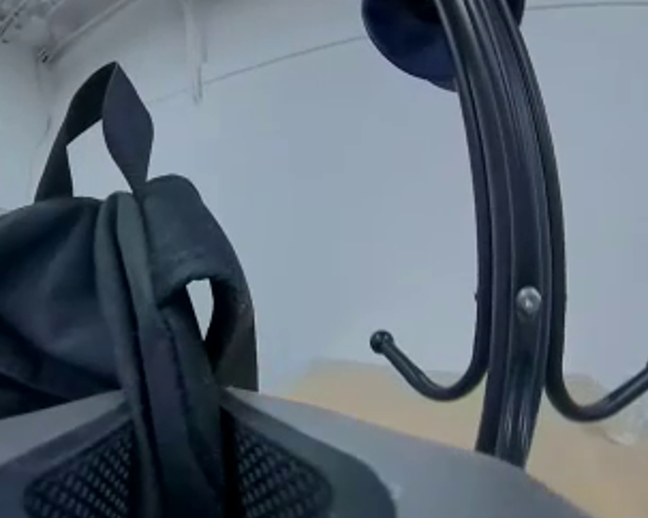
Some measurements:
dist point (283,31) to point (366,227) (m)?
Roughly 1.0m
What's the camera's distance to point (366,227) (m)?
Roughly 1.3m
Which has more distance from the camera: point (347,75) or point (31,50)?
Point (31,50)
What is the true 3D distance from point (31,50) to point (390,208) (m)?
Roughly 3.1m
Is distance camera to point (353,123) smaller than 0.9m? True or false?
False
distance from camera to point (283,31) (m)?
Roughly 1.4m
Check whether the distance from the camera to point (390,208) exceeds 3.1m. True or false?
False
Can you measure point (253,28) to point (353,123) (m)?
Roughly 0.8m
